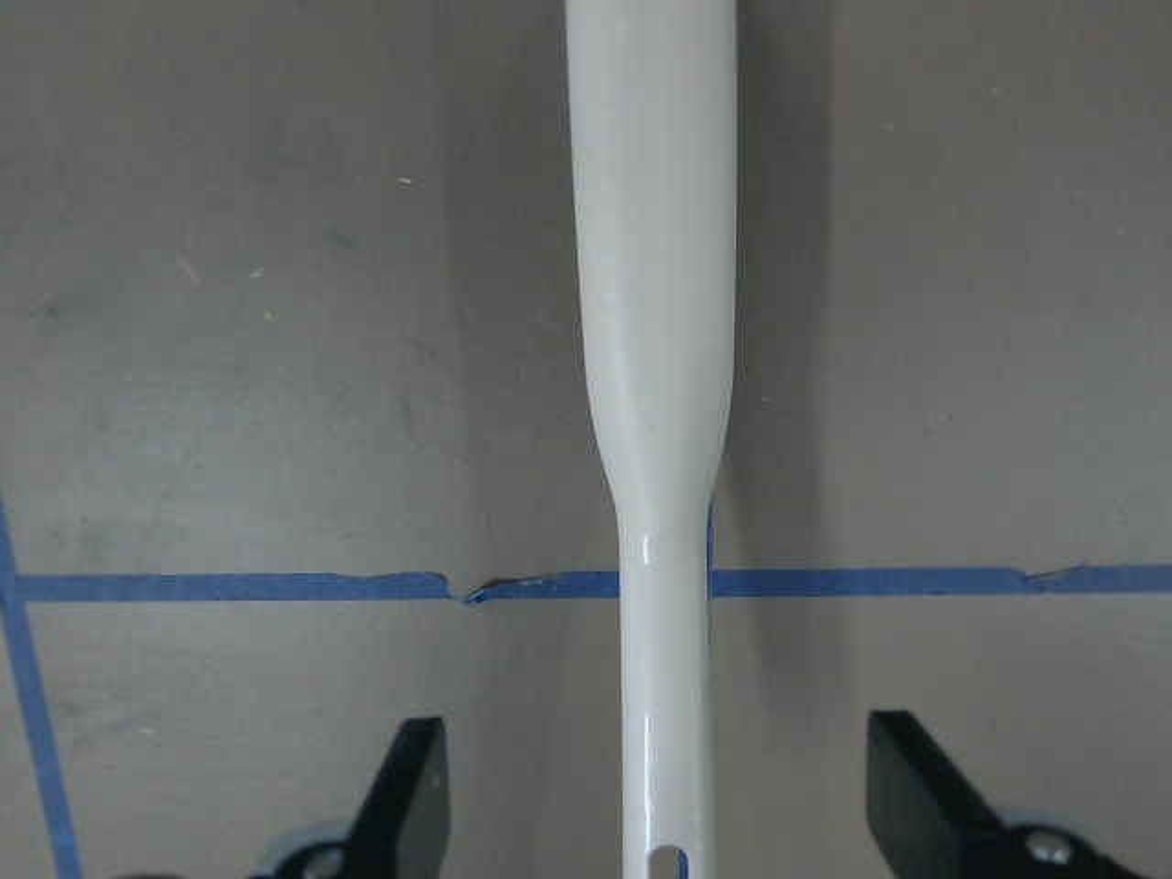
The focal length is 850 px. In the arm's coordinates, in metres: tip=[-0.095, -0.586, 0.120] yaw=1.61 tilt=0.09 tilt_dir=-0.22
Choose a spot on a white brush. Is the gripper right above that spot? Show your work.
White brush: pixel (652, 365)
Spot straight below the gripper: (643, 627)
Offset right in the picture ≈ 0.004 m
Offset up in the picture ≈ 0.066 m
Picture right, in the arm's axes = (cos(yaw), sin(yaw)) = (cos(1.61), sin(1.61)) = (-0.039, 0.999)
Picture up, in the arm's axes = (-sin(yaw), cos(yaw)) = (-0.999, -0.039)
Move = offset right * picture right + offset up * picture up = 0.004 * (-0.039, 0.999) + 0.066 * (-0.999, -0.039) = (-0.066, 0.001) m
New position = tip + move = (-0.095, -0.586) + (-0.066, 0.001) = (-0.161, -0.585) m
Distance to move = sqrt((-0.066)^2 + 0.001^2) = 0.066 m
Lined up (within 0.02 m)? 0.066 >= 0.02, so no
